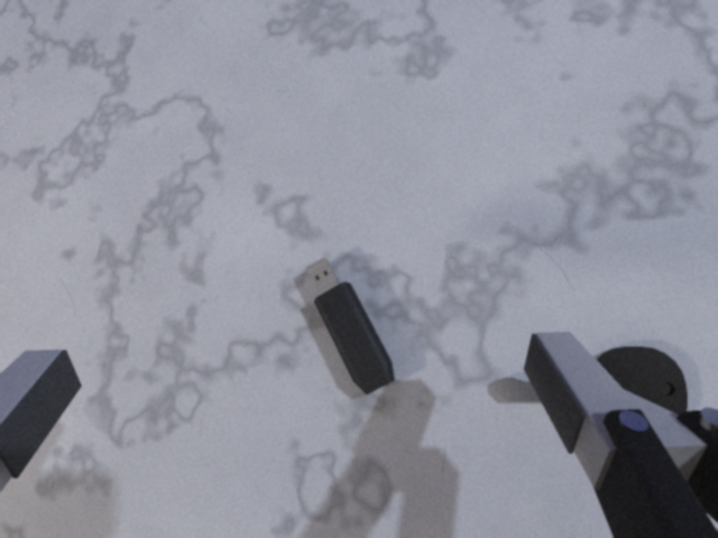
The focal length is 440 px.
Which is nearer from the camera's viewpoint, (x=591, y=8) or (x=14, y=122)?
(x=591, y=8)

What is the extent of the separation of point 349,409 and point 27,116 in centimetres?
21.6

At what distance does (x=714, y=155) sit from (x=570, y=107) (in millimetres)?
48

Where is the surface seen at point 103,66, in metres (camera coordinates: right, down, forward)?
(-0.124, -0.099, 0.214)

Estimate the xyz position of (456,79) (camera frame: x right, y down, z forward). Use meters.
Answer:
(0.038, -0.074, 0.170)

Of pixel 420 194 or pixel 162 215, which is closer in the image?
pixel 420 194

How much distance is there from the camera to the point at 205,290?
179 millimetres

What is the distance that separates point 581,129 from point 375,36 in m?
0.09

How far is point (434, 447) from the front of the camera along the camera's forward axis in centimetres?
14.8

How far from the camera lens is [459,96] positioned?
0.553 feet

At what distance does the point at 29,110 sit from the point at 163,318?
137mm

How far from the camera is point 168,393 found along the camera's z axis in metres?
0.17

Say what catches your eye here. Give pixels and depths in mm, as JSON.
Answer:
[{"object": "key", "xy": [629, 372], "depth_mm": 136}, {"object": "plug", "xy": [350, 330], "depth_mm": 152}]

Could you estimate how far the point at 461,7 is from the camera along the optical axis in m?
0.17

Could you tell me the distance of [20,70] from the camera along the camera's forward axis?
228mm

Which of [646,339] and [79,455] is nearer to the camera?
[646,339]

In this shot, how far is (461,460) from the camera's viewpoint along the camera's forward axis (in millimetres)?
146

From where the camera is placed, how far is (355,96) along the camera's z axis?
0.18 metres
